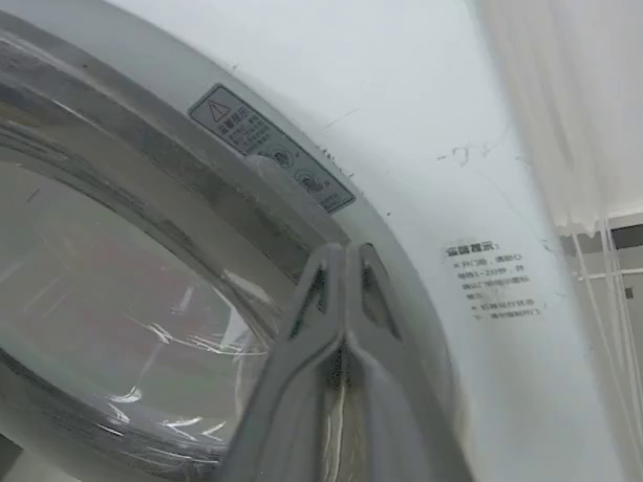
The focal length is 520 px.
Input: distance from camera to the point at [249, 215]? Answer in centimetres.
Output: Its depth is about 17 cm.
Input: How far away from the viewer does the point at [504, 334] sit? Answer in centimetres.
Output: It's 24 cm away.
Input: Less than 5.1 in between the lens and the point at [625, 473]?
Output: Nope
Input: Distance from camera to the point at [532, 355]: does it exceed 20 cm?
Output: Yep
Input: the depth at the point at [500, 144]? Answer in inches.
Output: Close to 7 in.
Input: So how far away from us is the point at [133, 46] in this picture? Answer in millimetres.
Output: That's 185 mm.
